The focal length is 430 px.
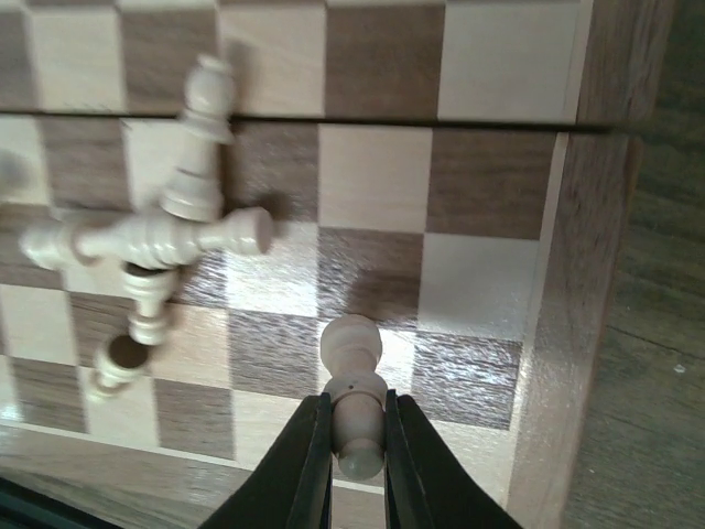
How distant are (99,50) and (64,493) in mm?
207

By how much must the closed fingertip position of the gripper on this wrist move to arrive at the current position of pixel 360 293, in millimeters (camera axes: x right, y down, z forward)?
(2, -26, 34)

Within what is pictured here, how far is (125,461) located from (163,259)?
0.097 m

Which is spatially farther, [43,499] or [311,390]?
[43,499]

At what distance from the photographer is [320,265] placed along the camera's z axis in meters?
0.129

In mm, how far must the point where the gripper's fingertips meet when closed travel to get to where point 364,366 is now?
15

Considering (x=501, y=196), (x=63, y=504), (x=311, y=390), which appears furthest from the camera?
(x=63, y=504)

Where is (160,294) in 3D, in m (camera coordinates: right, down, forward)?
(-0.058, 0.009, 0.130)

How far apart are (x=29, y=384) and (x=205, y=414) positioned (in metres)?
0.075

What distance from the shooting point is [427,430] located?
0.072m

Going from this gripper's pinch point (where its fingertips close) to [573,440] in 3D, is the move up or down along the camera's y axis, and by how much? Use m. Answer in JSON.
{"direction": "down", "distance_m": 0.019}

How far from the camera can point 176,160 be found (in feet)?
0.424

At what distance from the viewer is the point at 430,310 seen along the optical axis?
0.127m

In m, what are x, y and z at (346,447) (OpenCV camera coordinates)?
(-0.001, 0.035, 0.081)

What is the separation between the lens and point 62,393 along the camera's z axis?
164 mm

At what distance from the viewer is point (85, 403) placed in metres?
0.163

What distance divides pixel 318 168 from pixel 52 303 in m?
0.112

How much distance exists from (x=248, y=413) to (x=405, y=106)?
0.112 metres

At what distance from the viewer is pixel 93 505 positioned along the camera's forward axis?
20.9 cm

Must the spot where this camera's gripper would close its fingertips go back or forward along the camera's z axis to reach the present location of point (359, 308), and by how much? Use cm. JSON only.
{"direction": "forward", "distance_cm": 3.6}

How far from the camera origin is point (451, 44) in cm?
10.8

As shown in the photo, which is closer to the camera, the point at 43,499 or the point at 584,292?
the point at 584,292

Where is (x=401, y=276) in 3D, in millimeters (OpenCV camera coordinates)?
(15, 3, 126)

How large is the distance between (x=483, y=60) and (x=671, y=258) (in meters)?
0.088

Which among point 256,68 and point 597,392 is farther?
point 597,392

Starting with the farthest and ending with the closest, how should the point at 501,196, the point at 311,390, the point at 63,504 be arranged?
1. the point at 63,504
2. the point at 311,390
3. the point at 501,196

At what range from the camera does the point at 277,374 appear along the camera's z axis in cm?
14.3
